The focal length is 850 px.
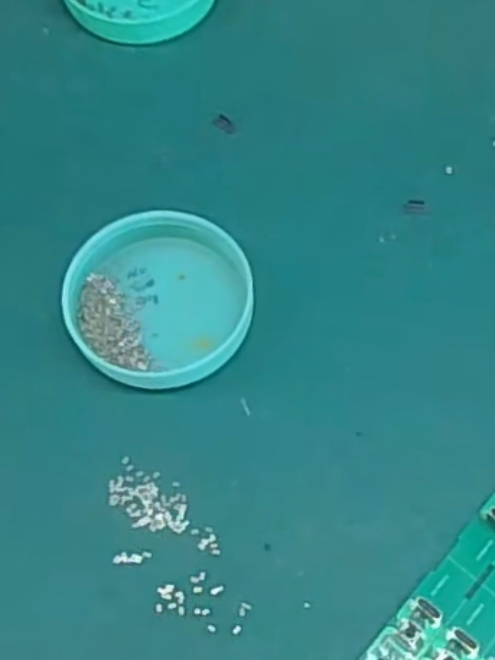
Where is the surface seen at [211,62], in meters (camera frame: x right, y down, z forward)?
(-0.014, -0.111, 0.369)

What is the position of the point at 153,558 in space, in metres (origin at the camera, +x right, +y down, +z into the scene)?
(-0.030, 0.074, 0.272)

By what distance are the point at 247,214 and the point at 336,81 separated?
76 mm

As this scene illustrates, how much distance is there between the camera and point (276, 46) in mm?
371

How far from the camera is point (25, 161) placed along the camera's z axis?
351 mm

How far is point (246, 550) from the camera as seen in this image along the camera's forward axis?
272 millimetres

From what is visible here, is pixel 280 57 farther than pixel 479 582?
Yes

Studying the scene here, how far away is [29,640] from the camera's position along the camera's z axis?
0.866 ft

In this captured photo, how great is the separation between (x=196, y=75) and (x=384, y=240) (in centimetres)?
11.0

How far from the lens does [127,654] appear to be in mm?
259

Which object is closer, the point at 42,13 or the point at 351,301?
the point at 351,301

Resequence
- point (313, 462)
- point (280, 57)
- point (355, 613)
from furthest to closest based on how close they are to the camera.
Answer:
point (280, 57)
point (313, 462)
point (355, 613)

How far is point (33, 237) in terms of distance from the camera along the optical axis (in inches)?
13.04

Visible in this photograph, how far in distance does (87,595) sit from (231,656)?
5.0cm

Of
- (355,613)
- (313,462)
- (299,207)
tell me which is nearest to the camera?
(355,613)

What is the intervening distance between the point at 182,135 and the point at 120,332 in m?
0.093

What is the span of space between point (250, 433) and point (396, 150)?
0.435ft

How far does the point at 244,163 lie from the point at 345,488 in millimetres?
139

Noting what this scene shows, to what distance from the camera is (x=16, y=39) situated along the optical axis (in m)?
0.378

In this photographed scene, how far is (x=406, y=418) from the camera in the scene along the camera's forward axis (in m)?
0.289

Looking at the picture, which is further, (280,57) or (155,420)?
(280,57)

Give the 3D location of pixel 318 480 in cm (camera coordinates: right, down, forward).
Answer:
(2.4, 5.1, 28.2)

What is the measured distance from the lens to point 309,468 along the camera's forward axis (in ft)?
0.932
